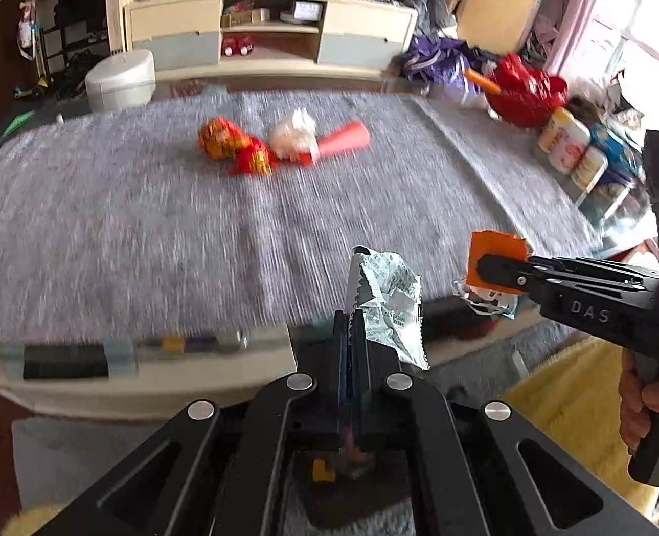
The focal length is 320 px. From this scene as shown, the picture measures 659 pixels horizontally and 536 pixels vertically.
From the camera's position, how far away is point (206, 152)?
0.339 m

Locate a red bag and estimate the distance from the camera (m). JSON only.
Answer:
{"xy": [523, 90], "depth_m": 0.499}

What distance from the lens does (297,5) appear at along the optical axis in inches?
44.39

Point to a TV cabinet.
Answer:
(273, 31)

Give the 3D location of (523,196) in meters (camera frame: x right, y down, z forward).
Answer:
(0.288, -0.103, 0.397)

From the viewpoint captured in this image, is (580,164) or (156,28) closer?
(580,164)

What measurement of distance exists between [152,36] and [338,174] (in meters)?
1.471

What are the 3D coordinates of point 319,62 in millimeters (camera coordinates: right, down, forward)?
(-67, -1059, 1387)

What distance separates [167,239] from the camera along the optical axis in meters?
0.265

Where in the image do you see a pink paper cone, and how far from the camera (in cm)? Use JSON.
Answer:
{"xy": [347, 141], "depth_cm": 36.0}

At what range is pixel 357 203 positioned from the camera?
0.328 m

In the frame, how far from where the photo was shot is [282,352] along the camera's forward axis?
394 mm

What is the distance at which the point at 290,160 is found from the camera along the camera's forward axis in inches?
13.94

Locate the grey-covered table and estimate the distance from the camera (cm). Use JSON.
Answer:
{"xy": [145, 244], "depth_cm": 25.8}

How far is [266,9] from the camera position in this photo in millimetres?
1200

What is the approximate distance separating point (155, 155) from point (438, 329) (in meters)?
0.464

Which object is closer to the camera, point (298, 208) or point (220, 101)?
point (298, 208)

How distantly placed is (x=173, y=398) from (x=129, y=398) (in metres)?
0.064

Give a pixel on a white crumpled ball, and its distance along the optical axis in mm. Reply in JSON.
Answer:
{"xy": [293, 136], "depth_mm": 328}

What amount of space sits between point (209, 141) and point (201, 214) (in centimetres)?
9.7

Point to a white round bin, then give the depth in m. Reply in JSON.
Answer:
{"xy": [119, 77], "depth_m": 0.828}

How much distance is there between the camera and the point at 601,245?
0.362 metres

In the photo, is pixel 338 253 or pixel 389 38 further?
pixel 389 38
